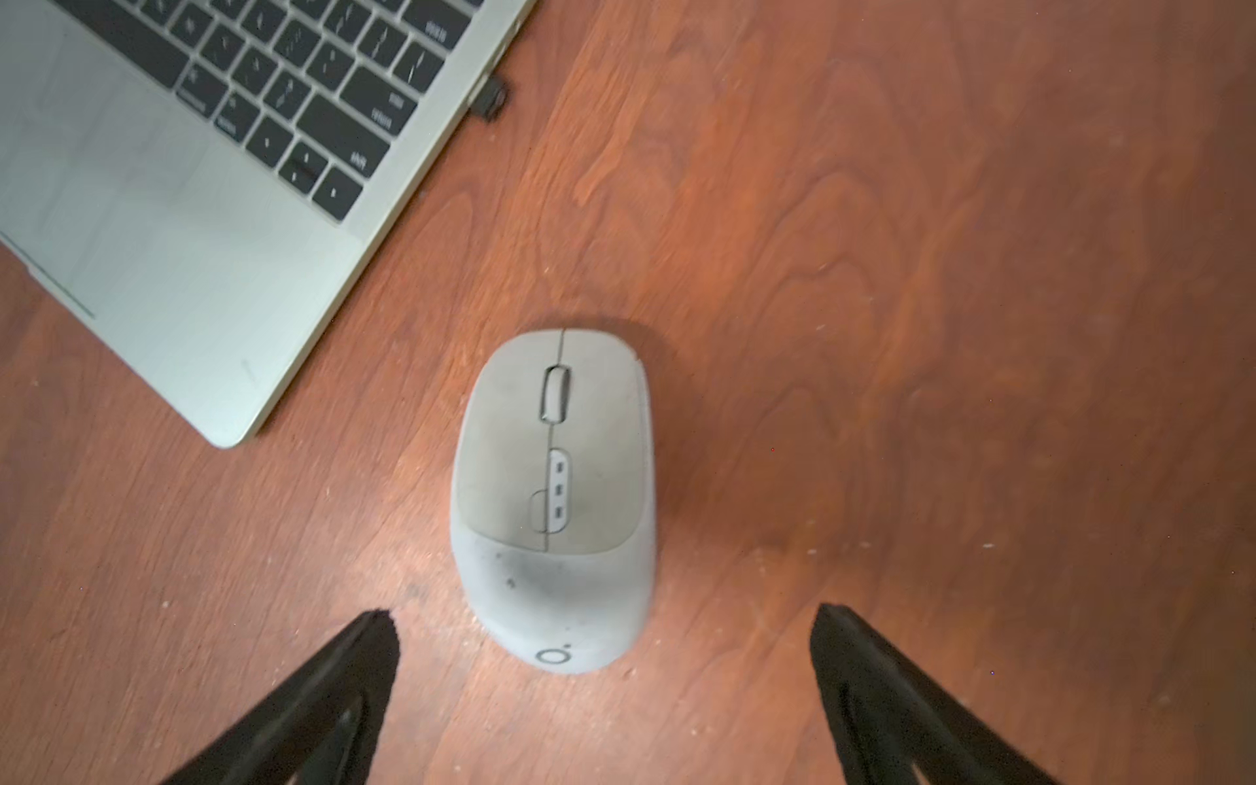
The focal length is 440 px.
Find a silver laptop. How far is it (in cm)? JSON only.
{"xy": [224, 137], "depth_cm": 18.0}
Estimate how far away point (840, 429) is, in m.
0.156
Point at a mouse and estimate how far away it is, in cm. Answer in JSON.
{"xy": [551, 497], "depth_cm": 12.6}
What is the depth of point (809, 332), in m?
0.159
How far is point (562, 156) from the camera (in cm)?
17.1
